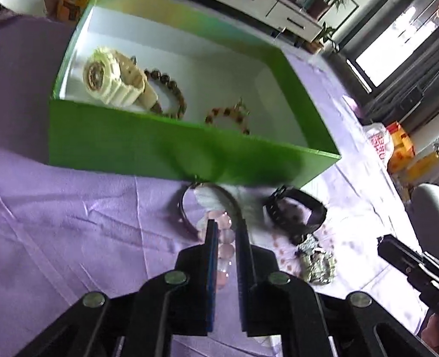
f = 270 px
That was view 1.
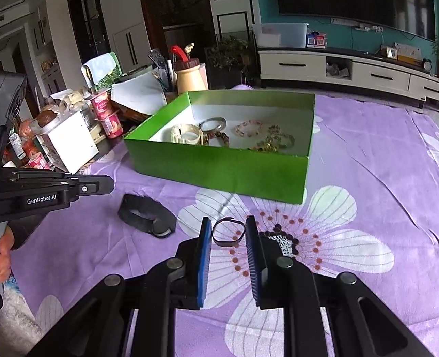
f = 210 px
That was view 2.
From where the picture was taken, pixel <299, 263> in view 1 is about 25.7cm away.
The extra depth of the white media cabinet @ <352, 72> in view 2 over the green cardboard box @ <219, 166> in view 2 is 109.9cm.
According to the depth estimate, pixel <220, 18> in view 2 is 169.6cm from the camera.
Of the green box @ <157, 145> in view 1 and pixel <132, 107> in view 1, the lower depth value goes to the green box @ <157, 145> in view 1.
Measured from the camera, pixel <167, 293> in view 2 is 6.4cm away.
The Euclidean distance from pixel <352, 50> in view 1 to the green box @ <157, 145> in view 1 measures 328.5cm.
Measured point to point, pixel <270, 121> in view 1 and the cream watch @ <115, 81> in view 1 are 22.5cm apart.
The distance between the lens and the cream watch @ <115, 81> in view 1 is 20.6cm.
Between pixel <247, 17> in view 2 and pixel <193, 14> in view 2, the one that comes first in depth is pixel <247, 17> in view 2.
